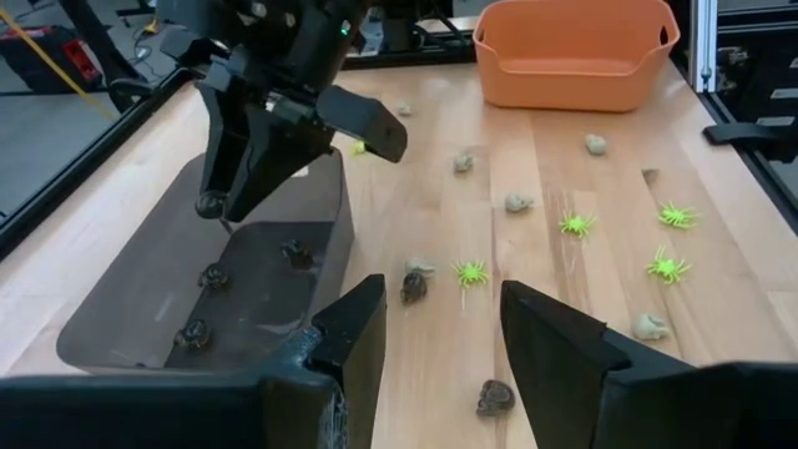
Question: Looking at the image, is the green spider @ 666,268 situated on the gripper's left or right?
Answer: Right

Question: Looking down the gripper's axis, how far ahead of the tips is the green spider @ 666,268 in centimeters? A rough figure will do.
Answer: ~18cm

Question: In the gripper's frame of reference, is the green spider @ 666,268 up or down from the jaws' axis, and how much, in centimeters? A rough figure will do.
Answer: Down by 8cm

